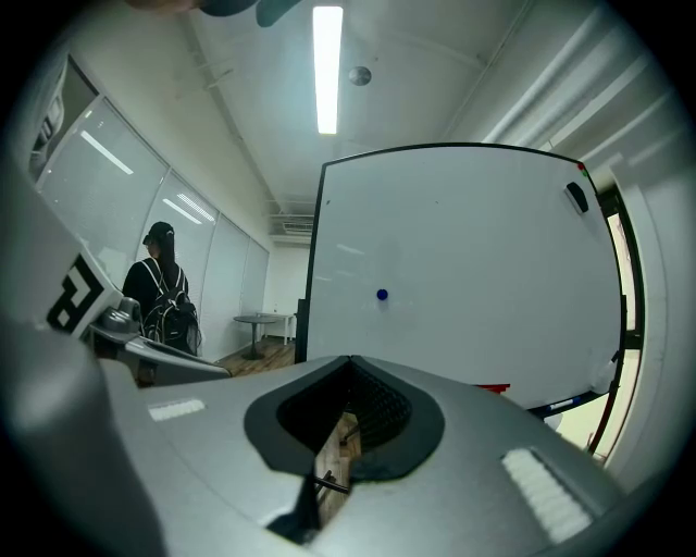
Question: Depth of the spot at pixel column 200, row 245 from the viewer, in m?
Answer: 1.890

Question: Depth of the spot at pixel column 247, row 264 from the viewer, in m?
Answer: 3.180

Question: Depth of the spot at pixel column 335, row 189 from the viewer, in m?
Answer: 0.602

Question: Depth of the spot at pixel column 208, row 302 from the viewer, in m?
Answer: 2.090

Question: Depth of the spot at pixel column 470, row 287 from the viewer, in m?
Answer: 0.391

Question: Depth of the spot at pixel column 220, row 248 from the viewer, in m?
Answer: 2.322

